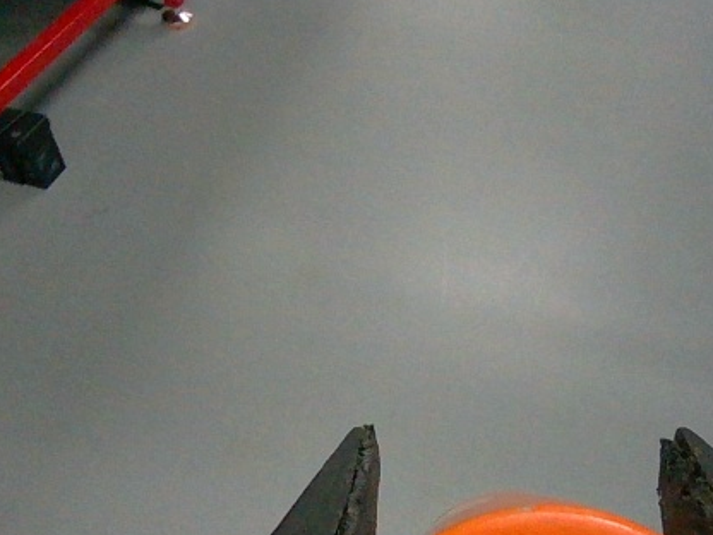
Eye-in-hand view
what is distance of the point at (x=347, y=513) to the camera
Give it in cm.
12.7 centimeters
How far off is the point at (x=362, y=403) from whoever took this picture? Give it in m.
1.160 meters
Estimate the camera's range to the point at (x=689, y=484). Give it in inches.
4.8 inches
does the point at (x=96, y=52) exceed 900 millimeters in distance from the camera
yes
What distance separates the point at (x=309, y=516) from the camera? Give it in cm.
6.8 centimeters
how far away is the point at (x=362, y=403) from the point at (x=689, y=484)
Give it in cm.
105.6 centimeters
